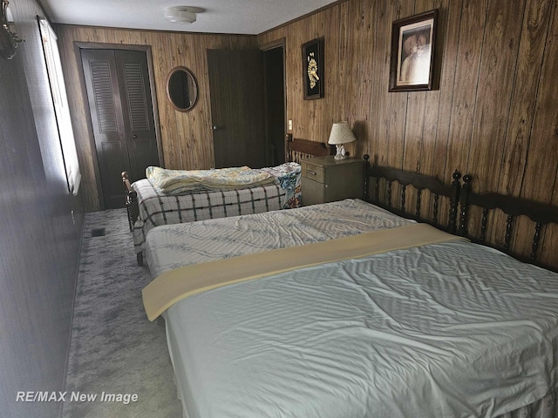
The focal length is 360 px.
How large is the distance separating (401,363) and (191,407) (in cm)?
71

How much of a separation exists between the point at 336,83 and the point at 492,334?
289 centimetres

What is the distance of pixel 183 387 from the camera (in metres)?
1.34

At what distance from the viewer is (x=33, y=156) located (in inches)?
75.2

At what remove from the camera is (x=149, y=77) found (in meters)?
5.07

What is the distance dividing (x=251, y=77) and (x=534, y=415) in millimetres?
5026

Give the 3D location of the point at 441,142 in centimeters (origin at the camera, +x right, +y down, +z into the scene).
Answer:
(113, -47, 254)

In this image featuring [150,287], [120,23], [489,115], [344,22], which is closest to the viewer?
[150,287]

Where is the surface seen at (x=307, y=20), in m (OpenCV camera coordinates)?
(0.31, -2.09, 4.03)

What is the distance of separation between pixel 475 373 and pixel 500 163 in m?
1.37

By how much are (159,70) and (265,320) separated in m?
4.65

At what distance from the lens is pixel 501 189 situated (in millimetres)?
2168

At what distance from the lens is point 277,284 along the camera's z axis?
5.66 feet

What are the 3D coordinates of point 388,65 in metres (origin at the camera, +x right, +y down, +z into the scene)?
(0.88, -1.16, 2.94)

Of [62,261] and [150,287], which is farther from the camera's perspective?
[62,261]

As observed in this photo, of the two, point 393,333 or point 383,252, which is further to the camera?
point 383,252

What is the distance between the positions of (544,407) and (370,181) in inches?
86.0

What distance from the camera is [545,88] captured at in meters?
1.88

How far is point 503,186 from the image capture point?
2156mm

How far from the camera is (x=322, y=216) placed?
2729mm

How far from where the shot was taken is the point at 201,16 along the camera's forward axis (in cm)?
424

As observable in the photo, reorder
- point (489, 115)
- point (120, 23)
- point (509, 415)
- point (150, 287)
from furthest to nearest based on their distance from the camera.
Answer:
point (120, 23)
point (489, 115)
point (150, 287)
point (509, 415)
